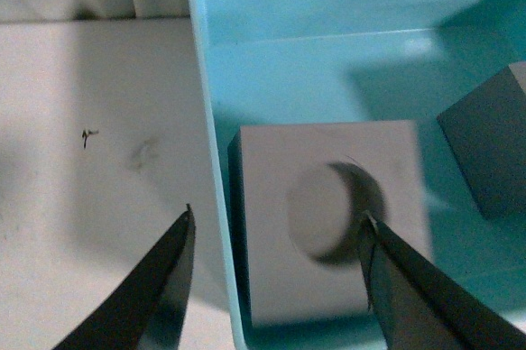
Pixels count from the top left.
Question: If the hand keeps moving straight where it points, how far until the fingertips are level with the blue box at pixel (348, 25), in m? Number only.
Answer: 0.25

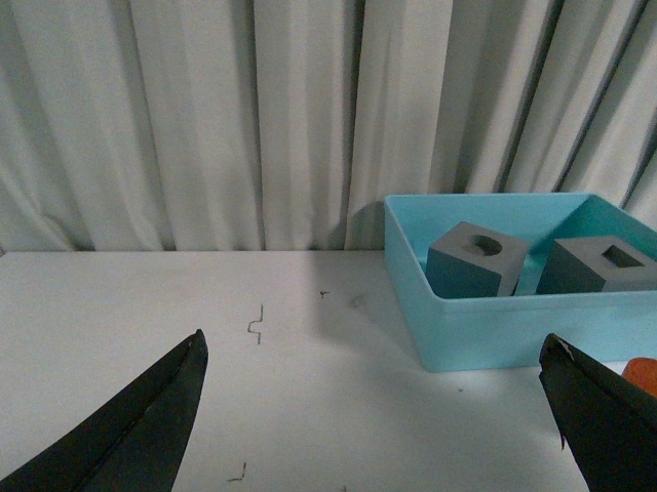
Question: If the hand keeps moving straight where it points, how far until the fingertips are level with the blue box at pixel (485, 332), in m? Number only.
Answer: 0.22

